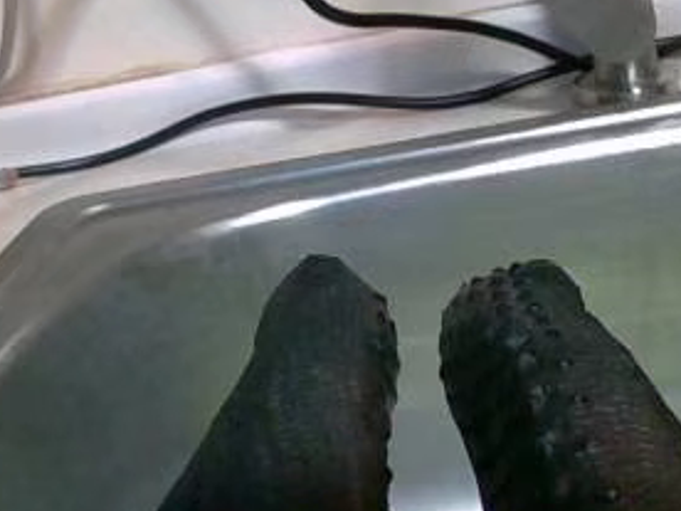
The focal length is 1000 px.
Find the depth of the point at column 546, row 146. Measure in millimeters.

approx. 387 mm

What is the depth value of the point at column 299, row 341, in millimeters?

approx. 84 mm

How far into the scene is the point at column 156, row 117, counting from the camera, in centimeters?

approx. 48.5 cm

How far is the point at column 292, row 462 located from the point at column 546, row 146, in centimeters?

approx. 33.5 cm

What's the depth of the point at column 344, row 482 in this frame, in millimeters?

approx. 68 mm

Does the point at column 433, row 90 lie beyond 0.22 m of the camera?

yep

